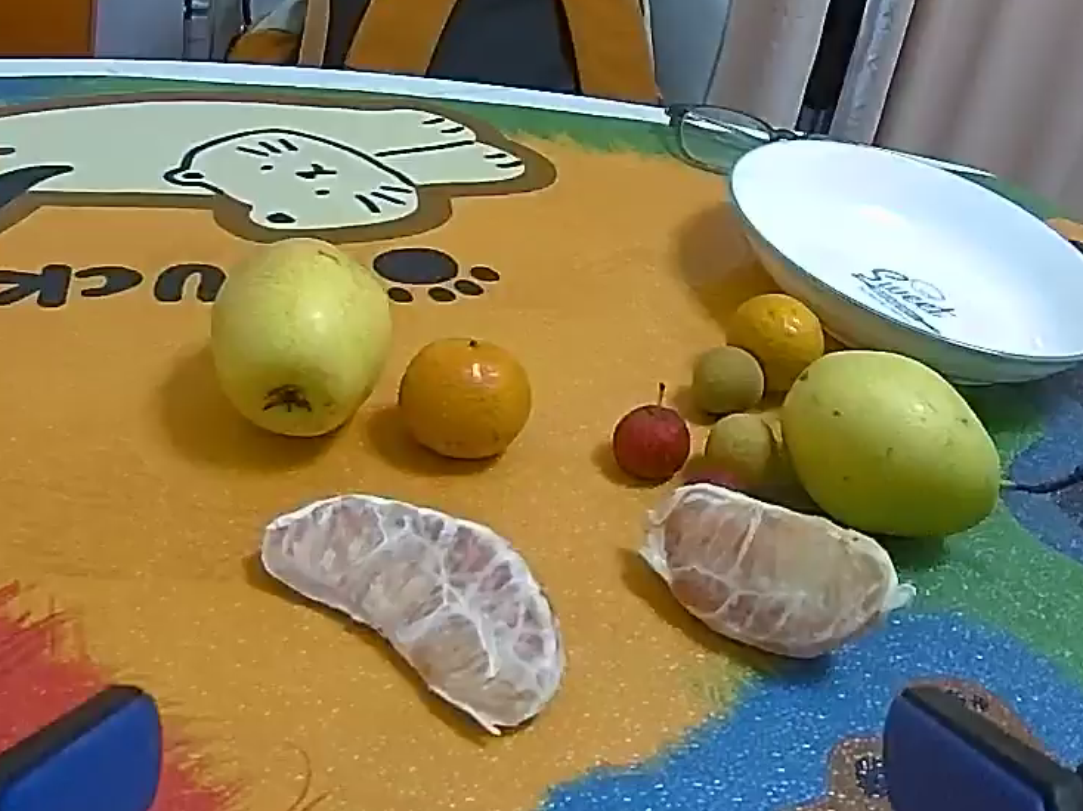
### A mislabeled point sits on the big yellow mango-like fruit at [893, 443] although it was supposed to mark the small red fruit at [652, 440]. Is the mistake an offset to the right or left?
Right

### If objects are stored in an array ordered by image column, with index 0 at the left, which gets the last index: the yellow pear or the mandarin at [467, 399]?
The mandarin

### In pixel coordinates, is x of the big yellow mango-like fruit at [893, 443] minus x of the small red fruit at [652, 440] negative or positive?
Positive

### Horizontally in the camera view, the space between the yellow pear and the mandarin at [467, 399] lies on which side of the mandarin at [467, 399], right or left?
Left

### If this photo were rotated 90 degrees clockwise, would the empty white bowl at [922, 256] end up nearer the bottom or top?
Bottom

